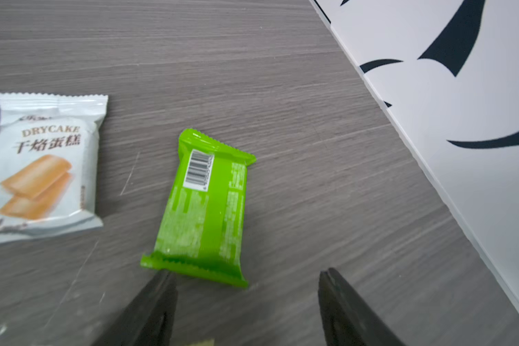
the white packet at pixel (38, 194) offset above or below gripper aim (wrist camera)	17 mm up
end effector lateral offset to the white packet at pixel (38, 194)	107 mm to the left
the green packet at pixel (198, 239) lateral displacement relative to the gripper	31 mm to the left
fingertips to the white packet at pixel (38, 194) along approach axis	28 mm
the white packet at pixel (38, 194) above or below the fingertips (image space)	above
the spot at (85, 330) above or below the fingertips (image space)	below
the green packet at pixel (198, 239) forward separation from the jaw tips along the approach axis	27 mm
